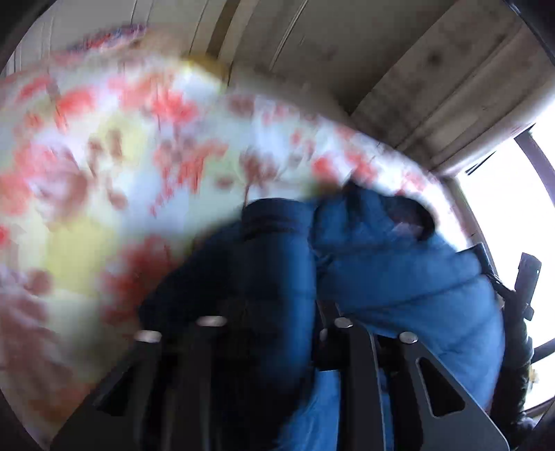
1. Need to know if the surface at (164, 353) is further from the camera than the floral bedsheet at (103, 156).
no
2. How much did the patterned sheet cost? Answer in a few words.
Can't tell from the photo
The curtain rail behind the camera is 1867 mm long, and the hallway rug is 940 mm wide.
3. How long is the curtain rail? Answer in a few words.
1867 mm
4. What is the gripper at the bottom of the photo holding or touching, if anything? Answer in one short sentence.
It appears to be touching the bunched-up dark fabric.
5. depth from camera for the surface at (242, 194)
18.8cm from the camera.
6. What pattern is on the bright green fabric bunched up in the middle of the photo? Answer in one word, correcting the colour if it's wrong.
Blue
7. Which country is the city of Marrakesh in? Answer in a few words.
Morocco
